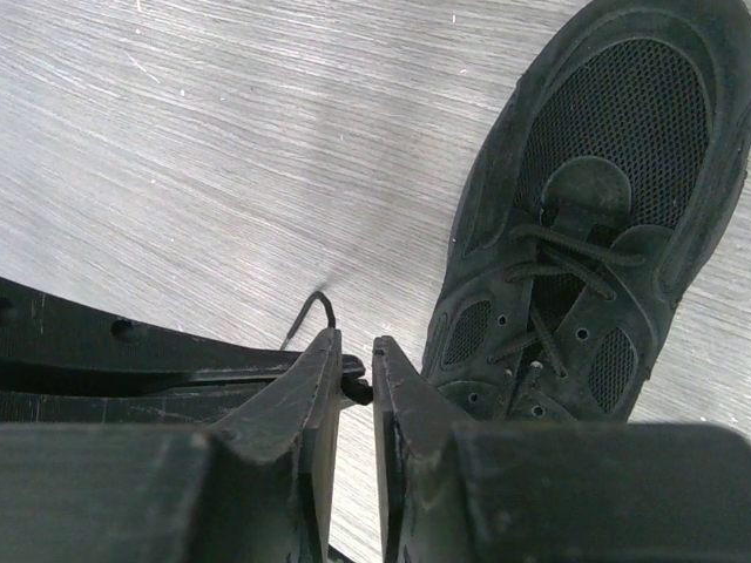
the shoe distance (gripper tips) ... 3.8 in
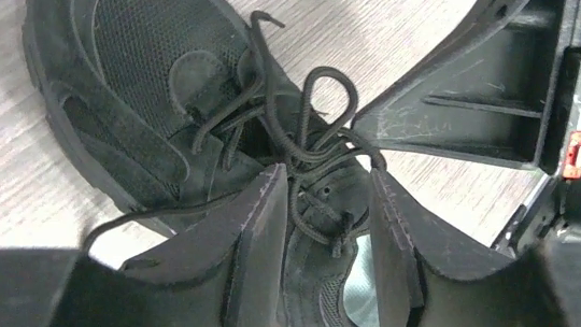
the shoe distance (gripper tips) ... 3.0 in
